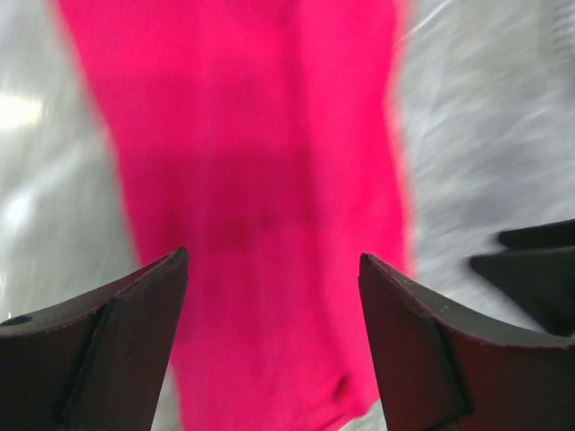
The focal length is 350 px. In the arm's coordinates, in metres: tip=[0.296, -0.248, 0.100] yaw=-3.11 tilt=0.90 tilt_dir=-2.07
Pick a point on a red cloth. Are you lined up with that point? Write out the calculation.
Red cloth: pixel (240, 105)
Going straight down, the gripper lands at: (206, 230)
Offset right in the image ~ 0.019 m
Offset up in the image ~ 0.075 m
Image right, in the arm's axes = (cos(yaw), sin(yaw)) = (cos(-3.11), sin(-3.11)) = (-1.000, -0.032)
Image up, in the arm's axes = (-sin(yaw), cos(yaw)) = (0.032, -1.000)
Move = offset right * image right + offset up * image up = 0.019 * (-1.000, -0.032) + 0.075 * (0.032, -1.000) = (-0.017, -0.076) m
New position = tip + move = (0.296, -0.248) + (-0.017, -0.076) = (0.279, -0.324) m
Distance to move = sqrt((-0.017)**2 + (-0.076)**2) = 0.078 m
Lined up (within 0.02 m)? 0.078 >= 0.02, so no
